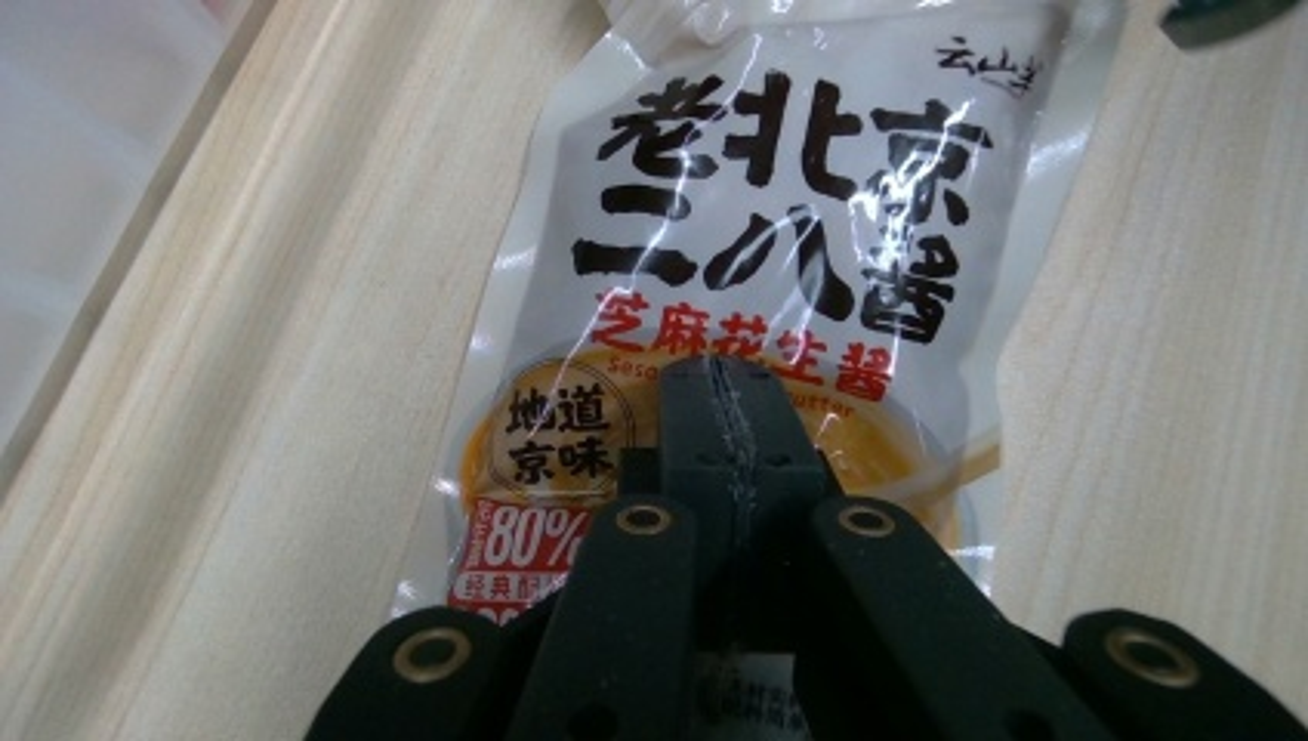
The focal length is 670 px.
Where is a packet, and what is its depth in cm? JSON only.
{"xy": [806, 159], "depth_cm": 10.0}
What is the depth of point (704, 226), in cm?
10.2
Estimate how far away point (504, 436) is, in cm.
10.8
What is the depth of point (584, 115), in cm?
12.0
